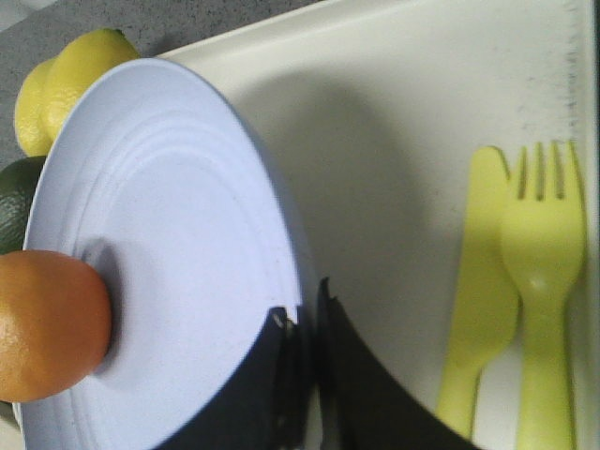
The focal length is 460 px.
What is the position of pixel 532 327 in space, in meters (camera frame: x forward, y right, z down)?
(0.155, 0.078, 0.038)

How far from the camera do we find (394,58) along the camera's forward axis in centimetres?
21.2

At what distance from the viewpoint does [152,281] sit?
0.20 m

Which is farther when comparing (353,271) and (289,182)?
(289,182)

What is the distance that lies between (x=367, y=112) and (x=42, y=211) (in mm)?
175

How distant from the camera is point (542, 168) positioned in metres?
0.16

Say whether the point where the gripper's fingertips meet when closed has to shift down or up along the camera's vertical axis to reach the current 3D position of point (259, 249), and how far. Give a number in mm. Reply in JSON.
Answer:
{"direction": "up", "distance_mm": 20}

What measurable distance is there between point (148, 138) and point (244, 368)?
0.473ft

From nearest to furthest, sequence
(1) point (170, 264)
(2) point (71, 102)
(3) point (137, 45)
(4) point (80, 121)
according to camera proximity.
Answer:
(1) point (170, 264) → (4) point (80, 121) → (2) point (71, 102) → (3) point (137, 45)

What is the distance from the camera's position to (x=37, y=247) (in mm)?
248

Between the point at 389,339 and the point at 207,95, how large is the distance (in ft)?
0.39

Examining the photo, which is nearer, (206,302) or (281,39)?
(206,302)

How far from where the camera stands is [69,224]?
24.5 cm

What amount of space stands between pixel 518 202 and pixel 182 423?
14.7 centimetres

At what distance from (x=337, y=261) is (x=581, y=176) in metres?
0.10

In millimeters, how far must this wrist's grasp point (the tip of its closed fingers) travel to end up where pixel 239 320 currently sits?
47

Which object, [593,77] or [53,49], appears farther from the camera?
[53,49]

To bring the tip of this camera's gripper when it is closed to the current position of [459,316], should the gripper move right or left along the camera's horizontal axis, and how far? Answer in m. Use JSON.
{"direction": "right", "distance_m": 0.057}

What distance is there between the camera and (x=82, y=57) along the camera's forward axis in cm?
27.7

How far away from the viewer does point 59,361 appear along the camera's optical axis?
196 millimetres

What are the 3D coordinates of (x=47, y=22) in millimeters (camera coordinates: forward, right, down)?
(456, -244, -188)

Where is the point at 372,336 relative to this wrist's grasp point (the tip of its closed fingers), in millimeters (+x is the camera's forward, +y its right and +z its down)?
(76, 28, 19)

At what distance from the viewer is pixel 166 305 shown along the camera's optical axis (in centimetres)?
19.3

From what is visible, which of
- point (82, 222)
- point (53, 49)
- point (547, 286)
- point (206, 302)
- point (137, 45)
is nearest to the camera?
point (547, 286)

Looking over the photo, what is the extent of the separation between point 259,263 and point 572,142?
116 millimetres

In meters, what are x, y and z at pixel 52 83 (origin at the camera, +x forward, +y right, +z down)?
(0.276, -0.145, -0.077)

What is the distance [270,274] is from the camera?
147 millimetres
